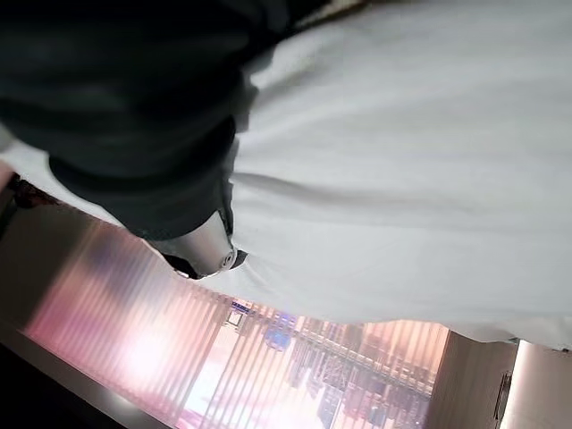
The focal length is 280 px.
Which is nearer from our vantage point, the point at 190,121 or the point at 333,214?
the point at 190,121

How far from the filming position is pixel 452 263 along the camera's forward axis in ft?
0.325

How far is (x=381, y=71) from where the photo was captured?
65 millimetres

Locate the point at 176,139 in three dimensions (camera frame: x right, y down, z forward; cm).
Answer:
(-2.3, -2.1, 6.7)

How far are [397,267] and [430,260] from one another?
1.1 centimetres

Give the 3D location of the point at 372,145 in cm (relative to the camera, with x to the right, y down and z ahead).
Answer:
(2.6, -2.2, 7.5)

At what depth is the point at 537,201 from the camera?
7.4 cm

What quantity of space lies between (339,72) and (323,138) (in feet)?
0.053

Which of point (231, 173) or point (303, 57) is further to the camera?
point (231, 173)

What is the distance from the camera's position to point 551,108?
6.2 cm

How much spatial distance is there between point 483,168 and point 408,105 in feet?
0.083

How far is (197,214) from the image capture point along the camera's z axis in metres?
0.097

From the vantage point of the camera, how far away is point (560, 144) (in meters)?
0.065

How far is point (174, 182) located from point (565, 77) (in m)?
0.094

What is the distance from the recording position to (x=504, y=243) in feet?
0.282

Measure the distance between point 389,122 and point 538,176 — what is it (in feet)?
0.129

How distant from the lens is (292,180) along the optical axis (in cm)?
8.8

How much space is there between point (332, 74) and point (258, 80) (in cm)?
1.8

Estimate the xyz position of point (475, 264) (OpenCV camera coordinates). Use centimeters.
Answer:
(7.0, 1.2, 9.6)

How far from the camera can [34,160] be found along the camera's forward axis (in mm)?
107

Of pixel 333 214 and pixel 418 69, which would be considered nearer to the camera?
pixel 418 69
